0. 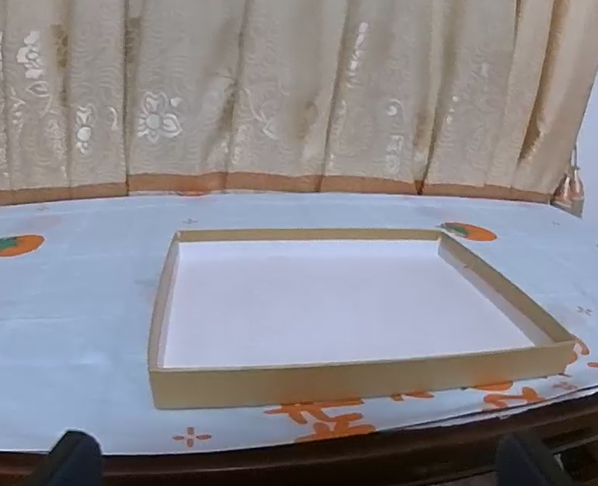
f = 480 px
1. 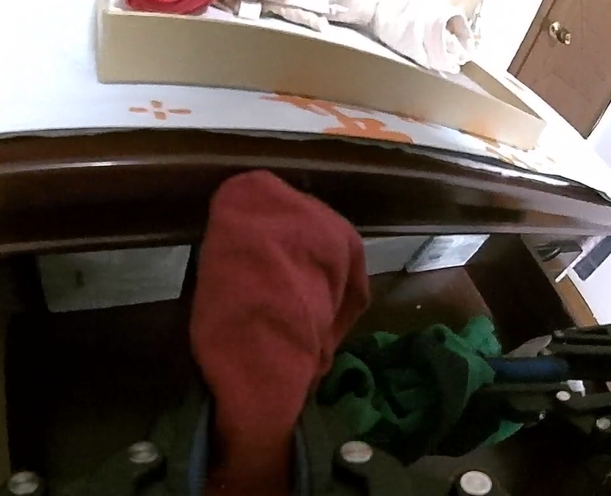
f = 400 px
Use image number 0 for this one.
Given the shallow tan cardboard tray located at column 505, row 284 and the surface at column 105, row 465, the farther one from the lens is the shallow tan cardboard tray located at column 505, row 284.
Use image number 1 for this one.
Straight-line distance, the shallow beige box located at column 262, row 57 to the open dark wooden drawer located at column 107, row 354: 18.8 centimetres.
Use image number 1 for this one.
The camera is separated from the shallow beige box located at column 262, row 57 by 15.3 centimetres.
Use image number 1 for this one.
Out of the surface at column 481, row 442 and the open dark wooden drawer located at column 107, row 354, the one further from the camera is the open dark wooden drawer located at column 107, row 354.
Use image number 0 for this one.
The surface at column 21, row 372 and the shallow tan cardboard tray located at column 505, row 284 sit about 41.9 centimetres from each other.
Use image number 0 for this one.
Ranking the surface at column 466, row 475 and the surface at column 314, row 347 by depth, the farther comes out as the surface at column 314, row 347.
